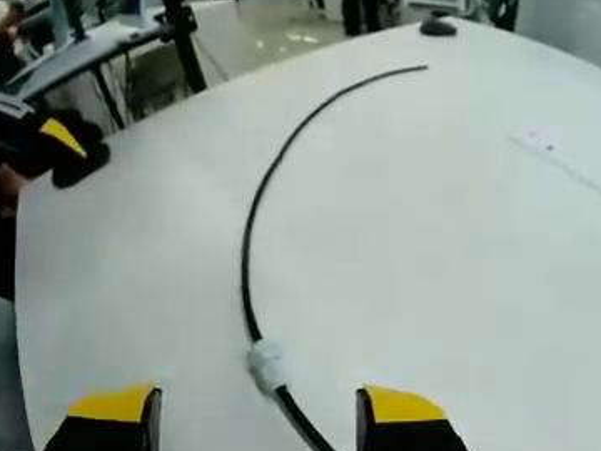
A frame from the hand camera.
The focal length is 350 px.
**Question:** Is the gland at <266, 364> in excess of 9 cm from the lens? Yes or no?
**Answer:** Yes.

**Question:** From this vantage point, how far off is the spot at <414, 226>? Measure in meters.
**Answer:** 0.296

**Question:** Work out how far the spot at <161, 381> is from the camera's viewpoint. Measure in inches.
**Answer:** 8.4

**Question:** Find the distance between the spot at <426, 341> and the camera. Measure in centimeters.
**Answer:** 21.8

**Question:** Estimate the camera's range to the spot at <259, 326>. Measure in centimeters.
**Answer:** 24.1

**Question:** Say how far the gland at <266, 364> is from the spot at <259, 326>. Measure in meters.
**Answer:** 0.033

